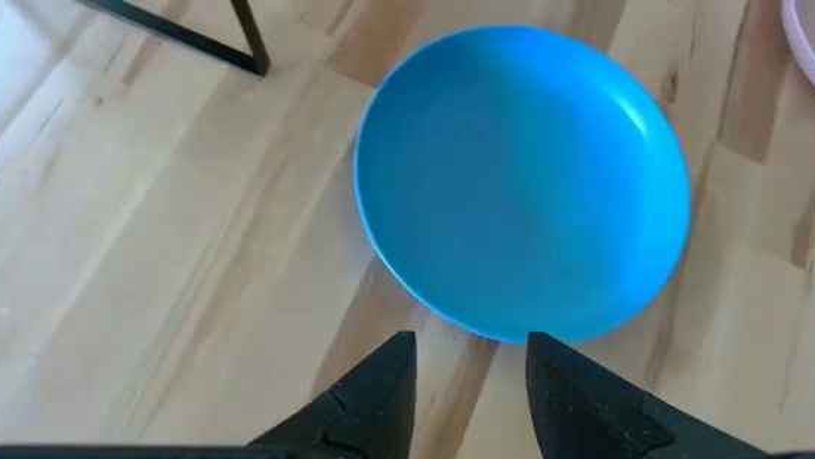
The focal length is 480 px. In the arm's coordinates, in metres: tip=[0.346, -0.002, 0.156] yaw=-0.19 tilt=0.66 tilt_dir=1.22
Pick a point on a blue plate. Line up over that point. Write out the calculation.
Blue plate: pixel (524, 185)
Where the gripper would land: (417, 394)
Offset right in the picture ≈ 0.066 m
Offset up in the picture ≈ 0.128 m
Picture right, in the arm's axes = (cos(yaw), sin(yaw)) = (cos(-0.19), sin(-0.19)) = (0.982, -0.189)
Picture up, in the arm's axes = (-sin(yaw), cos(yaw)) = (0.189, 0.982)
Move = offset right × picture right + offset up × picture up = 0.066 × (0.982, -0.189) + 0.128 × (0.189, 0.982) = (0.089, 0.113) m
Target = tip + move = (0.346, -0.002) + (0.089, 0.113) = (0.435, 0.111) m
Length of the move = √(0.089² + 0.113²) = 0.144 m
Lined up before the move (within 0.02 m)? 0.144 ≥ 0.02, so no
